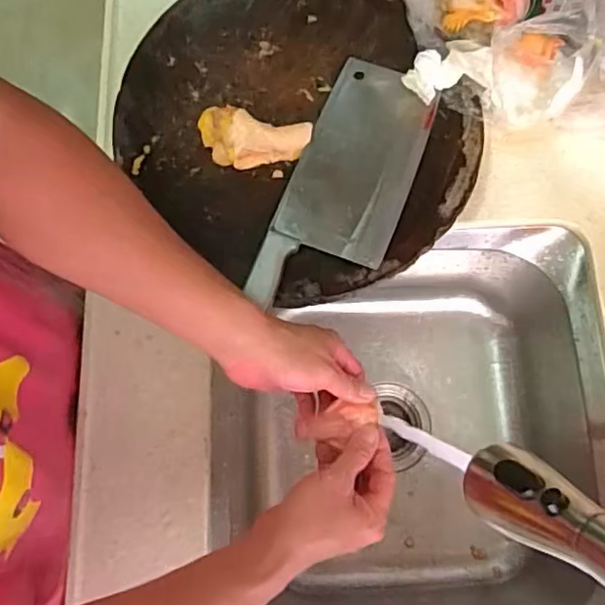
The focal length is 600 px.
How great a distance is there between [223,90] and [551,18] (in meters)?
0.32

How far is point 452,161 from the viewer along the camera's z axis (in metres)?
0.57

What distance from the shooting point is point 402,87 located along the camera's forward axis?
58.5 cm

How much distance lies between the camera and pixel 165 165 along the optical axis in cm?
58.3

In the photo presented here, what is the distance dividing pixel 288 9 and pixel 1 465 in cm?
50.4

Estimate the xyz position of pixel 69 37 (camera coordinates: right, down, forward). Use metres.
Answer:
(-0.572, -0.669, 1.462)

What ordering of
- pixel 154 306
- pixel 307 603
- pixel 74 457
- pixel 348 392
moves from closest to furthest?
pixel 154 306 → pixel 348 392 → pixel 74 457 → pixel 307 603

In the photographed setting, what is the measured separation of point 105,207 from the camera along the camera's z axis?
392mm

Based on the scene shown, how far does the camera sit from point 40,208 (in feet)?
1.22

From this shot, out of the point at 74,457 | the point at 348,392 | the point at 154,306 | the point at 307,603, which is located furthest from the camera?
the point at 307,603

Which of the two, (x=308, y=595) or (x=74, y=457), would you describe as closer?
(x=74, y=457)

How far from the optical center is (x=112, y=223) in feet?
1.29

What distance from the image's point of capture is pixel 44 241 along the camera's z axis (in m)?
0.38

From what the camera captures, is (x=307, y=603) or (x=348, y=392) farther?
(x=307, y=603)

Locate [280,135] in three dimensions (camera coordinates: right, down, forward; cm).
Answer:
(-1.9, -16.6, 56.9)

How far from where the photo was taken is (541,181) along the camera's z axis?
610 millimetres

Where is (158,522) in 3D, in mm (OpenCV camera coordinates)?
(-125, 190, 551)

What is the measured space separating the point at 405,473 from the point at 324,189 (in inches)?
15.95

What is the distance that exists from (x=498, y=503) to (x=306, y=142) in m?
0.38

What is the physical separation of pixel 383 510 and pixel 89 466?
0.27 m

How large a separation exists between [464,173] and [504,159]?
3.15 inches

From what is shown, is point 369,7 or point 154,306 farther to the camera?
point 369,7

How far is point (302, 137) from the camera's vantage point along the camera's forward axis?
1.884 ft
